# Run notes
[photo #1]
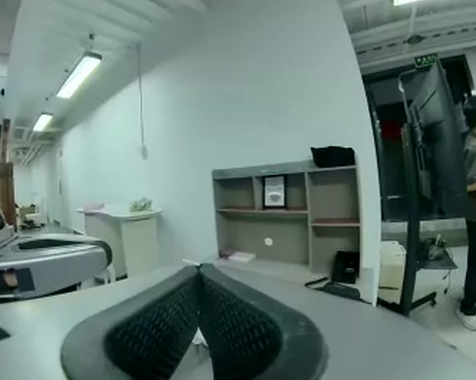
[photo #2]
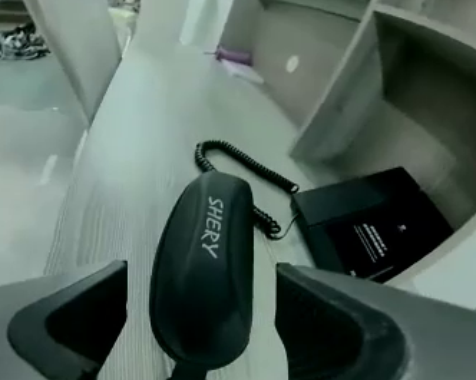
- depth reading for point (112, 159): 0.2 meters
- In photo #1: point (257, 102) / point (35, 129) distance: 4.2 meters
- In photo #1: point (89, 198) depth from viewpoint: 2.8 meters
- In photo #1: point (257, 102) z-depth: 1.3 meters
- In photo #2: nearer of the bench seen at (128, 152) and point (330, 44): the bench seen at (128, 152)
